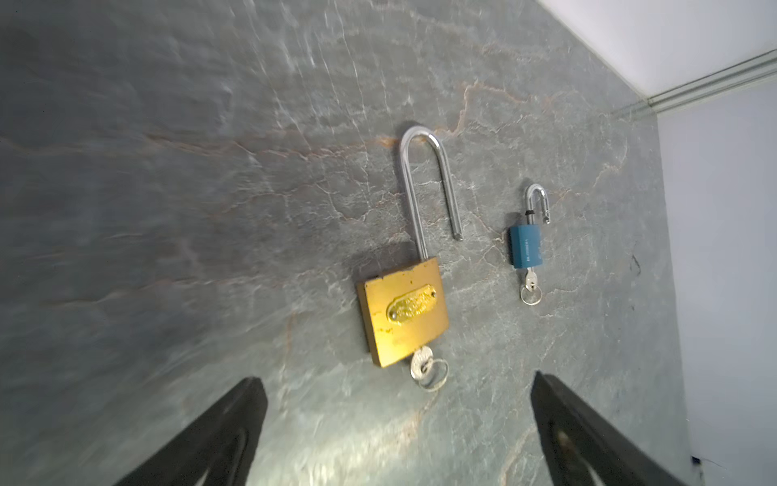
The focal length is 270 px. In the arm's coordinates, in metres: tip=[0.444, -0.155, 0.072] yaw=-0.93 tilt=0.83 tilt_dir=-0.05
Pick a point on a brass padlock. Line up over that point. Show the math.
Brass padlock: at (403, 313)
Where the gripper would land: (322, 357)
Offset right in the picture ≈ 0.041 m
Offset up in the picture ≈ 0.020 m
Picture right, in the arm's axes = (cos(yaw), sin(yaw)) = (cos(-0.93), sin(-0.93)) = (0.598, -0.802)
Picture up, in the arm's axes = (-sin(yaw), cos(yaw)) = (0.802, 0.598)
Move = offset right * picture right + offset up * picture up = 0.041 * (0.598, -0.802) + 0.020 * (0.802, 0.598) = (0.041, -0.021) m
Goal = tip + move = (0.444, -0.155) + (0.041, -0.021) = (0.485, -0.176) m
Distance to move = sqrt(0.041^2 + (-0.021)^2) = 0.046 m
Lined up before the move (within 0.02 m)? 0.046 >= 0.02, so no
